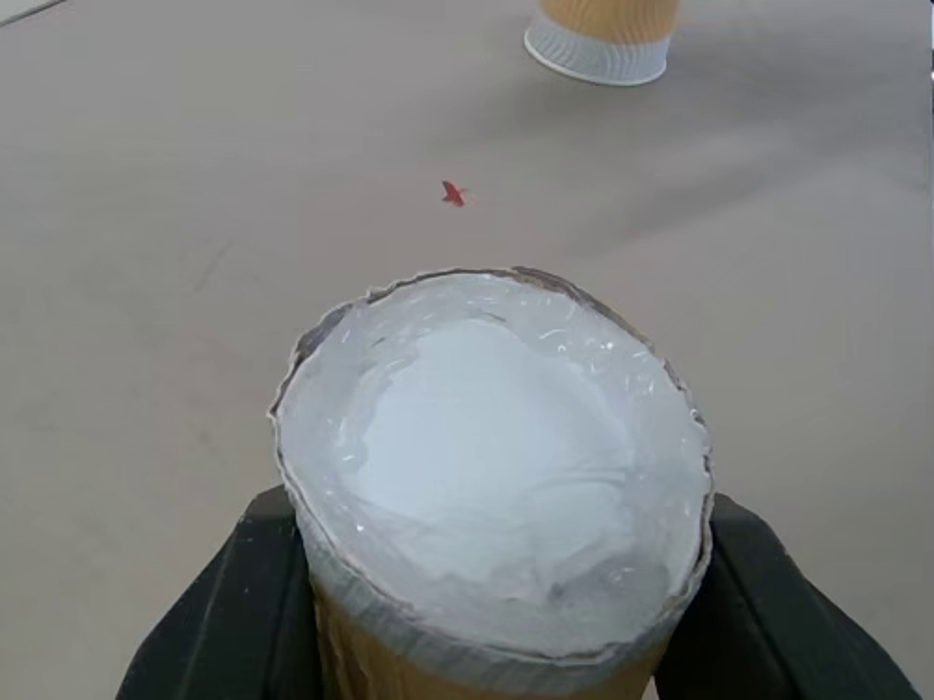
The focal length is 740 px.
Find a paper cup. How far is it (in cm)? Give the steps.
Location: (600, 41)
Edges: (525, 42), (668, 42)
Apparent size = 668 − 525 = 143 px
Actual size ≈ 6.5 cm
Distance from the camera = focal length × actual size / apparent size = 740 × 6.5 / 143 = 33.6 cm
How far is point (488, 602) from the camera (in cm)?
6.4
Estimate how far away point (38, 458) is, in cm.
17.2
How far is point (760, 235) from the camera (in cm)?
26.8
